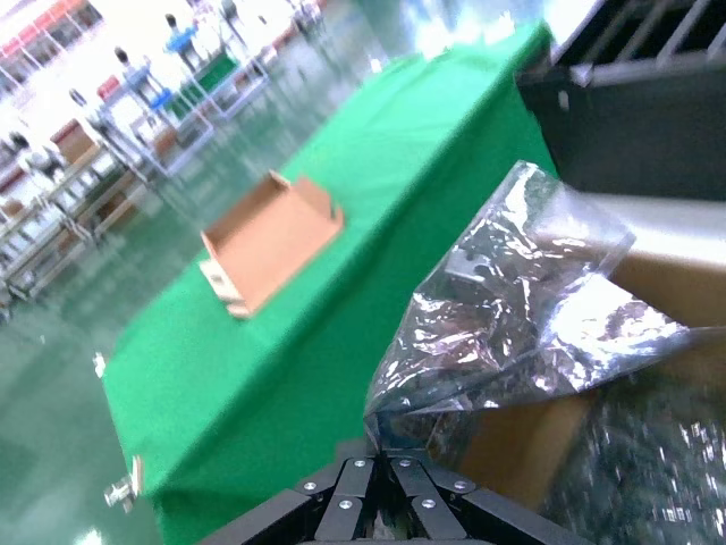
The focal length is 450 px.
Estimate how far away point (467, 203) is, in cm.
88.1
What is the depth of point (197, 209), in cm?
459.6
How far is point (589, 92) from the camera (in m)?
0.399
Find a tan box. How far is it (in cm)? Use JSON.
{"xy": [280, 226], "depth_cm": 95.9}
